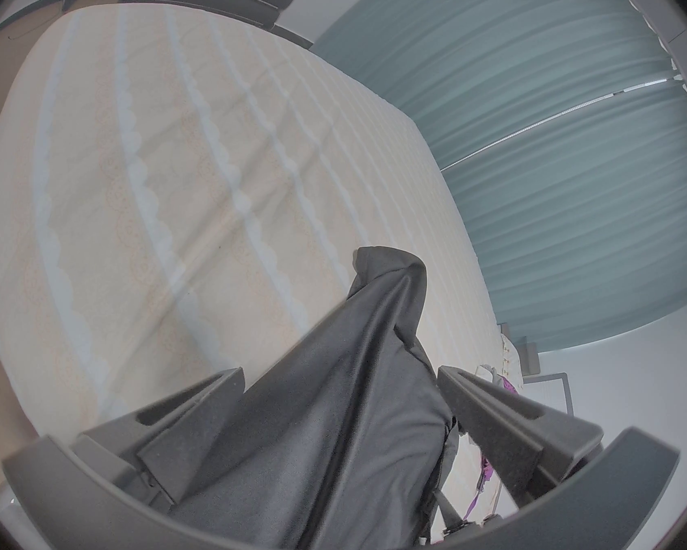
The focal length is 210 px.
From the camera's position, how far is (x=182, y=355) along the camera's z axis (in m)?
0.11

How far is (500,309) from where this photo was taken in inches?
56.92

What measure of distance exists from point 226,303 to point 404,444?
28.9cm

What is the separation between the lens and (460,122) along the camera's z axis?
1093mm

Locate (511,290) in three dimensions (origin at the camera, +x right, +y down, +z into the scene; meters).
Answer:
(1.273, 0.127, 1.341)

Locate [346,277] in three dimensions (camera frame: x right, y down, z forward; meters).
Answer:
(0.003, 0.002, 0.243)

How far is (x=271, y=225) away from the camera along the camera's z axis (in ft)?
0.61

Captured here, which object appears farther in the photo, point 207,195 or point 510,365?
point 510,365

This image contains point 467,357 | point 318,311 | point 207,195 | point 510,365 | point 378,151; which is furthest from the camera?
point 510,365

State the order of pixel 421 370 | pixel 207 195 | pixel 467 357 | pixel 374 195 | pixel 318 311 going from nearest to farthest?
pixel 207 195
pixel 318 311
pixel 421 370
pixel 374 195
pixel 467 357

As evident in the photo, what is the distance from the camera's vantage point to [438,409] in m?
0.32

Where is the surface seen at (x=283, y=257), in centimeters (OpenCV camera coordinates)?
(-5.5, -1.6, 18.9)

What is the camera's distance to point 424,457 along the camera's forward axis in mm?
261

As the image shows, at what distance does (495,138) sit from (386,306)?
4.940 ft

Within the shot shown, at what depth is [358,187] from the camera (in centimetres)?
31.6

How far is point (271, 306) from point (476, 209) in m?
1.57

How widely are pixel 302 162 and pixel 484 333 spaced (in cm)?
92.3

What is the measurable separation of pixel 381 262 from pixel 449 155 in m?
1.45

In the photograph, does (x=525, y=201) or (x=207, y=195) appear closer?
(x=207, y=195)

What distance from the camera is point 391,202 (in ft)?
1.28

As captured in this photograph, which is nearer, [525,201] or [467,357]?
[467,357]

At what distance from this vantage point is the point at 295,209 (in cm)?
21.2

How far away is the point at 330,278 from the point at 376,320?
72mm
